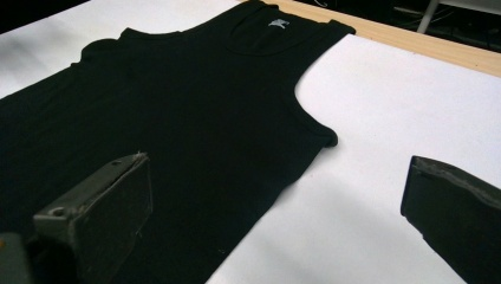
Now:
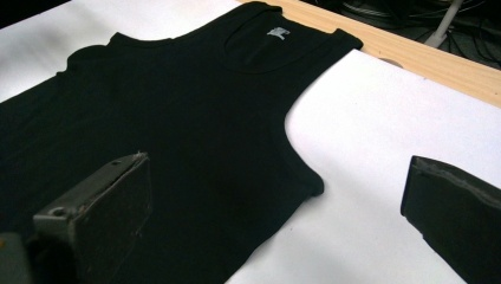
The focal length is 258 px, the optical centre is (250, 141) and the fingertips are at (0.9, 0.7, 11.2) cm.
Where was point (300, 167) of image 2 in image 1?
[314, 125]
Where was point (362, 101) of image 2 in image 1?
[361, 72]
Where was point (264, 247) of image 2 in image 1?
[289, 191]
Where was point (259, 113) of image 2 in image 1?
[270, 85]
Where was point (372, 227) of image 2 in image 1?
[384, 169]
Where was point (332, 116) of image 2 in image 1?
[337, 85]
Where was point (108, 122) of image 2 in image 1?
[127, 100]
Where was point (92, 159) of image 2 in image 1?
[115, 131]
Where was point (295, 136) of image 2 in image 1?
[306, 102]
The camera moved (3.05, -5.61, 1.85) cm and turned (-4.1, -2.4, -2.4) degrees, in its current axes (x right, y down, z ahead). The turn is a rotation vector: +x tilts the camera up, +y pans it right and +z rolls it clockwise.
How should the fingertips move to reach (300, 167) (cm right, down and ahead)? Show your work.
Match in image 1: (314, 125)
Lens distortion: small
Corrected for the turn = (314, 125) rotated by (4.1, 2.4, 2.4) degrees = (327, 109)
Disparity in y = 109 - 167 = -58 px
Pixels from centre = 109 - 141 = -32 px
Depth = (focal length · move down - pixels from centre · move ahead) / disparity = (258 · (-5.61) - (-32) · 1.85) / (-58) = (-1447.38 - (-59.2)) / (-58) = -1388.18 / (-58) = 23.9 cm
Right of the camera = (x - centre x) · depth / focal length = (300 - 250) · 23.9 / 258 = 4.6 cm
Down from the camera = (y - centre y) · depth / focal length = (167 - 141) · 23.9 / 258 = 2.4 cm
From the fingertips = (right, down, depth) - fingertips = (4.6, 2.4, 23.9) - (0.9, 0.7, 11.2) = (3.7, 1.7, 12.7) cm
Would closing now pinch that exact spot? no
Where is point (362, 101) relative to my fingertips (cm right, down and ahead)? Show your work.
Match in image 1: (361, 72)
Lens distortion: small
Corrected for the turn = (361, 72) rotated by (4.1, 2.4, 2.4) degrees = (380, 55)
Disparity in y = 55 - 101 = -46 px
Pixels from centre = 55 - 141 = -86 px
Depth = (focal length · move down - pixels from centre · move ahead) / disparity = (258 · (-5.61) - (-86) · 1.85) / (-46) = (-1447.38 - (-159.1)) / (-46) = -1288.28 / (-46) = 28.0 cm
Right of the camera ≈ 12.2 cm
Down from the camera ≈ -4.5 cm
From the fingertips = (right, down, depth) - fingertips = (12.2, -4.5, 28.0) - (0.9, 0.7, 11.2) = (11.3, -5.2, 16.8) cm
Would closing now pinch that exact spot? no
